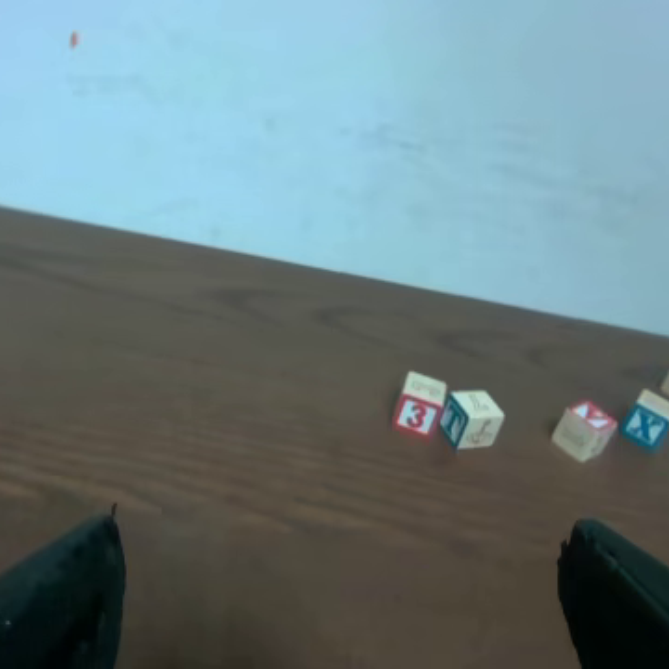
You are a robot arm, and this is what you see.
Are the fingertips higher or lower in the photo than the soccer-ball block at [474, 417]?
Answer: Lower
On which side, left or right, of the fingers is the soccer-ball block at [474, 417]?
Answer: Right
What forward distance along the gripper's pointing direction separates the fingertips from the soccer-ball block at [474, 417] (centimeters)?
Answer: 27.2 centimeters
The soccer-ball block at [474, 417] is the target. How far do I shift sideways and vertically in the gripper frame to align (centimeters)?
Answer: Right: 8.8 centimeters; down: 15.7 centimeters
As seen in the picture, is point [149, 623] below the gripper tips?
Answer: Yes
